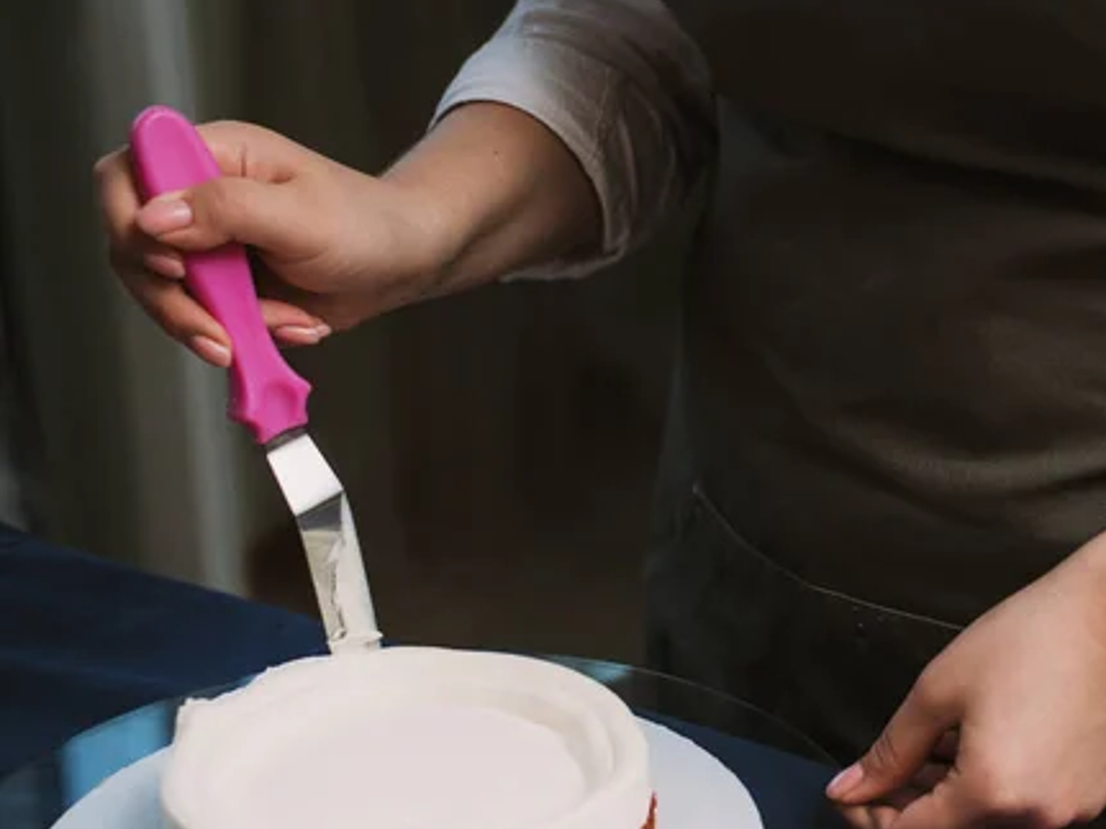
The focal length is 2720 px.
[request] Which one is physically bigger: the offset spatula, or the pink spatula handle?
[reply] The offset spatula
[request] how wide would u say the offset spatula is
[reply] 2.5 cm
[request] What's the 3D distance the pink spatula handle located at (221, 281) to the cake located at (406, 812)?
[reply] 23.0 cm
